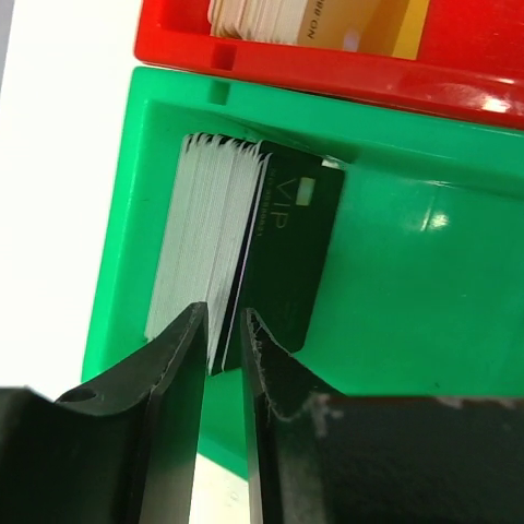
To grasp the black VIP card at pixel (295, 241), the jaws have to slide right.
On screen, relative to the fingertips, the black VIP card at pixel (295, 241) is higher.
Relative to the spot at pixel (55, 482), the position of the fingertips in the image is higher.
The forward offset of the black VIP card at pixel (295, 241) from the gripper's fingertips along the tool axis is 37 mm.
